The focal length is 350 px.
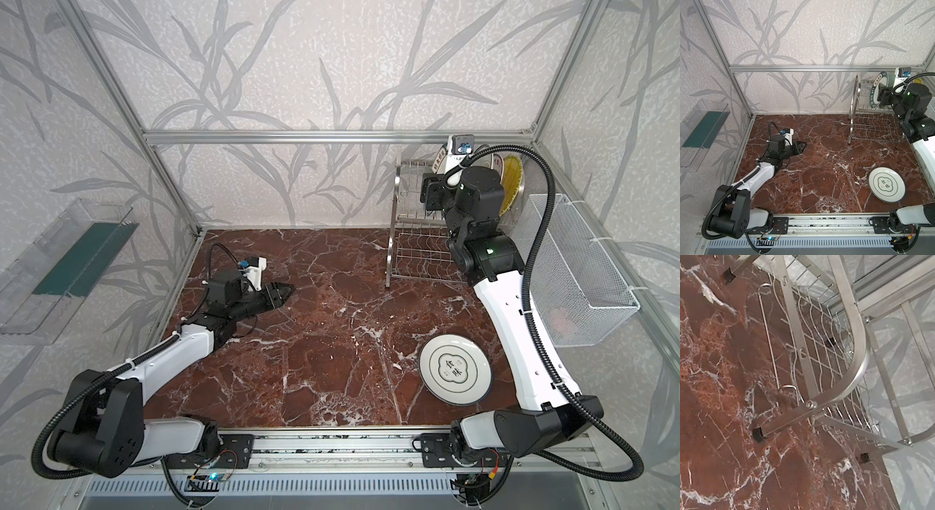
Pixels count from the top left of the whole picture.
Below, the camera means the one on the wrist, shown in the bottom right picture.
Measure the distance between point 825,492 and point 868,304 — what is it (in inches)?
10.01

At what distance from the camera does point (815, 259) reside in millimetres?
744

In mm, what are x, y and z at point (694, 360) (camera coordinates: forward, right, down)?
(380, -124, -24)

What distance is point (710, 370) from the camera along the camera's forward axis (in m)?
0.398

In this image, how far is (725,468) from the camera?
0.354 meters

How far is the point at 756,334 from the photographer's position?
20.78 inches

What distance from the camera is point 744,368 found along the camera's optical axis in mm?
463

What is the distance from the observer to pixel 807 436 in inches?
21.20

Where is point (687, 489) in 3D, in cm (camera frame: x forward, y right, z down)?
(29.8, -10.6, 9.0)

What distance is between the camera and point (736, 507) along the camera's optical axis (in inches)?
13.59

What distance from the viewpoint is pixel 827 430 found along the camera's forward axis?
1.984 feet

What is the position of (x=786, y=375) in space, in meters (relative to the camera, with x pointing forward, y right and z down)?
(0.557, -0.036, -0.009)

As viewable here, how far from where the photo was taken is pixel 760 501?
38.4cm
